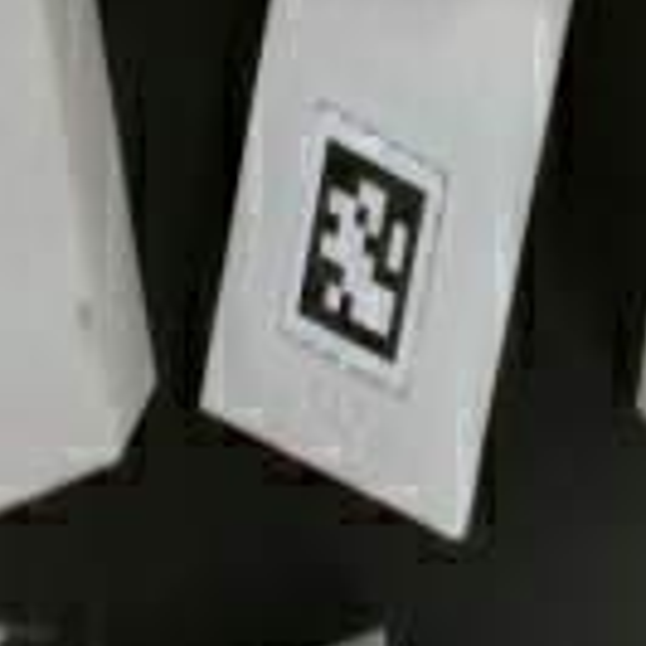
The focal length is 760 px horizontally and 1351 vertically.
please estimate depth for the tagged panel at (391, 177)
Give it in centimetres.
About 14.2 cm
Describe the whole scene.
Two pale, plain-looking pieces stand out against a very dark background, one cut off by the left edge and the other near the middle. The middle one carries a black-and-white fiducial marker with a faint number, seemingly 142, below it. Small bits of other pale things show at the right and bottom edges, and the image is blurry.
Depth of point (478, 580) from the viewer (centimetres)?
About 16.5 cm
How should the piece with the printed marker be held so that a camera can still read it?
By its edges, leaving the marker uncovered.
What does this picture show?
A blurry view of a pale, flat-faced piece bearing a black-and-white square-patterned marker, with another pale piece to its left against a dark background.
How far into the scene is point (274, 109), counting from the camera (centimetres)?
About 14.3 cm
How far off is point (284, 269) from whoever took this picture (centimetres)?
About 14.4 cm
